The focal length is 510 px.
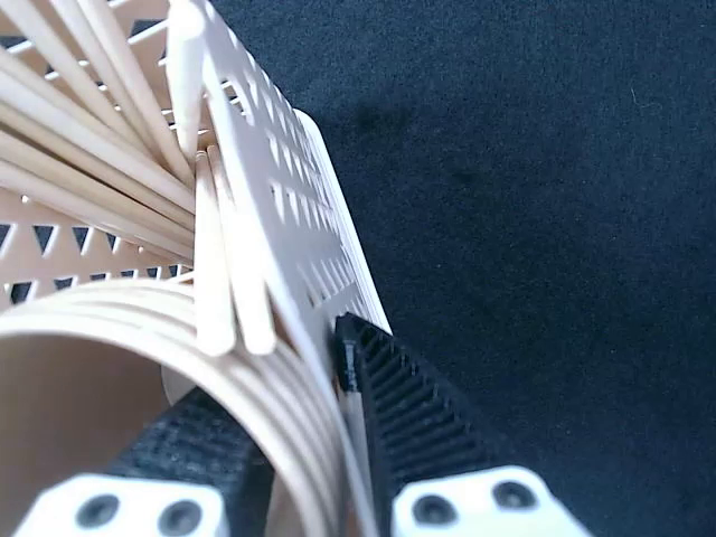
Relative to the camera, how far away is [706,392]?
209mm

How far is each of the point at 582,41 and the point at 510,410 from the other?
0.490 ft

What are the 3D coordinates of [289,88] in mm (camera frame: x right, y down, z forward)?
(-25, -70, 206)

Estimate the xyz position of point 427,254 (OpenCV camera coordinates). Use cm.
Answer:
(3.1, -0.3, 20.9)

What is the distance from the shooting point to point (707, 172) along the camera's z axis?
0.198 metres

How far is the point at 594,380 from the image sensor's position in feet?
0.691

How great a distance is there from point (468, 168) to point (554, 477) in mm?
135

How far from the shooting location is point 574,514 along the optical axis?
218 millimetres

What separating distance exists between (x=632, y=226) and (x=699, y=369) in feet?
0.216

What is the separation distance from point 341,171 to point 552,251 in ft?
0.299

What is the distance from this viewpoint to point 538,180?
203 mm

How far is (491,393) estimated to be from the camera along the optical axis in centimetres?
21.4

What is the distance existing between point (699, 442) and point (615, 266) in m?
0.084

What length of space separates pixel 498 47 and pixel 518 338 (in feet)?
0.381

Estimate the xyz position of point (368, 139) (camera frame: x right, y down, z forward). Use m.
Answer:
(0.007, -0.050, 0.206)

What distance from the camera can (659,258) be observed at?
20.3 centimetres

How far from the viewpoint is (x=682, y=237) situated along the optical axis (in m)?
0.201

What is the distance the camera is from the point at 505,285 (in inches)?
8.21
